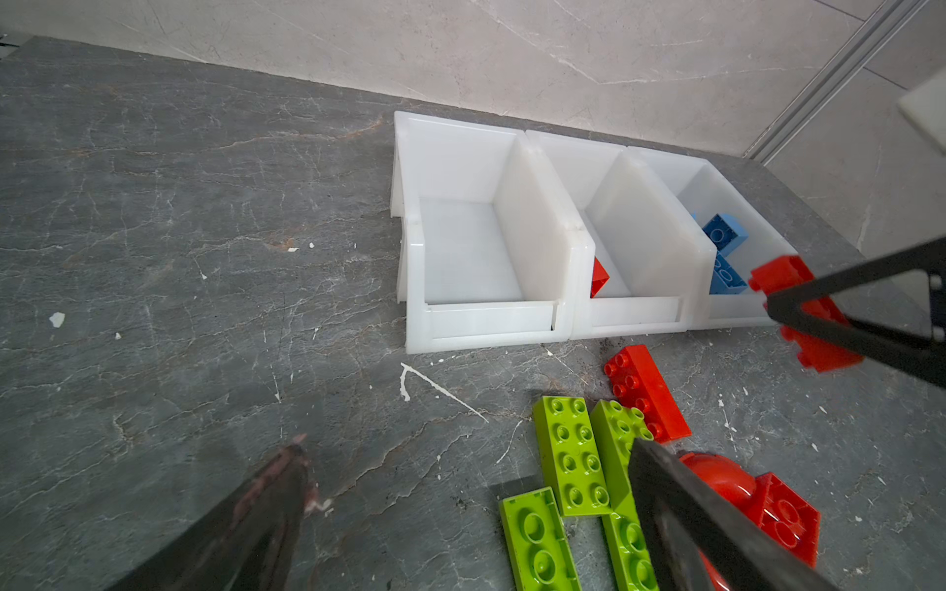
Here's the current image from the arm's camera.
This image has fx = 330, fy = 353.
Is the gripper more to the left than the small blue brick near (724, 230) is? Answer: yes
